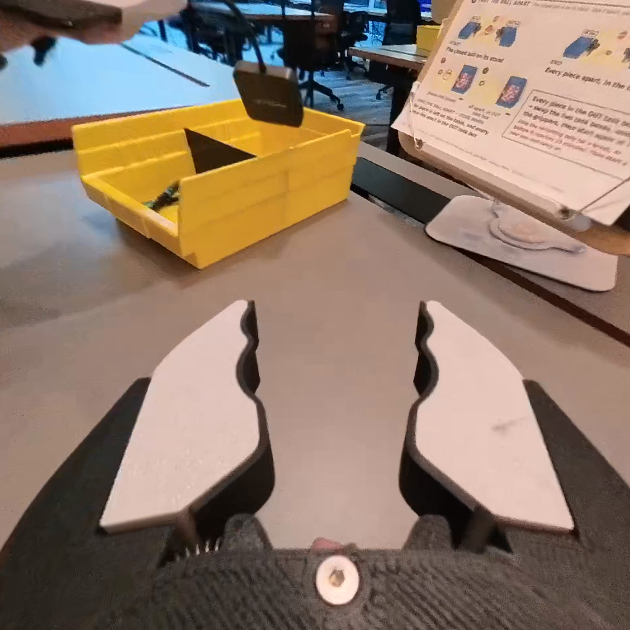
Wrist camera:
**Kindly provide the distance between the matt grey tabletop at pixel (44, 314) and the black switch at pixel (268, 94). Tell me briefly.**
Best guess: 29.4 centimetres.

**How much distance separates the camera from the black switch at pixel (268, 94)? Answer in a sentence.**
The black switch at pixel (268, 94) sits about 35.8 centimetres away.

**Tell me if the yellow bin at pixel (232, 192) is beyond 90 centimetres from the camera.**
No

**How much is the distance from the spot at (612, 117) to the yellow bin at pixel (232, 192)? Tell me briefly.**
Roughly 34.4 centimetres.

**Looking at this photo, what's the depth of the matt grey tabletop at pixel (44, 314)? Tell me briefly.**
35.6 centimetres or so.

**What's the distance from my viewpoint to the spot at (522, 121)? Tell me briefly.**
Somewhere near 34.3 centimetres.

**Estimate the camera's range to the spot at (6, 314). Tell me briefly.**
Maybe 35.5 centimetres.

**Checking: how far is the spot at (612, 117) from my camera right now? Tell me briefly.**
Looks like 28.9 centimetres.

